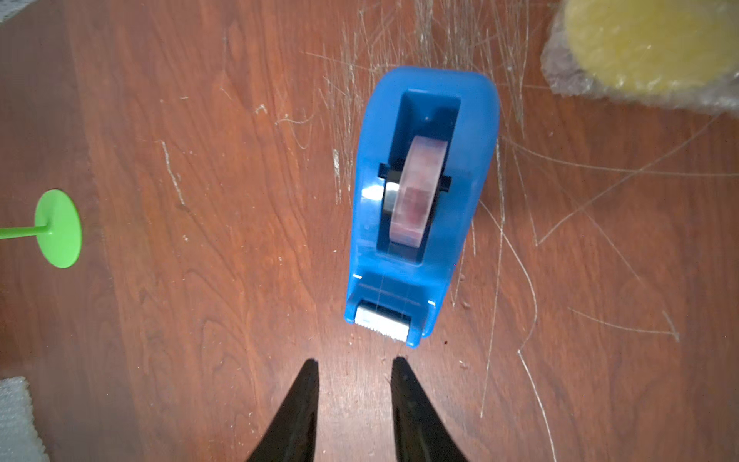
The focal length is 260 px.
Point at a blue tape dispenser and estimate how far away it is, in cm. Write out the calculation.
Position in the image: (429, 127)
Endpoints: (354, 188), (472, 217)
Apparent size = √((472 − 354)² + (217 − 188)²) = 122 px
Real size ≈ 5.1 cm
Distance = focal length × real size / apparent size = 260 × 5.1 / 122 = 10.9 cm
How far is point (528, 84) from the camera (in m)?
0.131
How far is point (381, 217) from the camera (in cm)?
11.9
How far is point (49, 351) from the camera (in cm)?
28.6
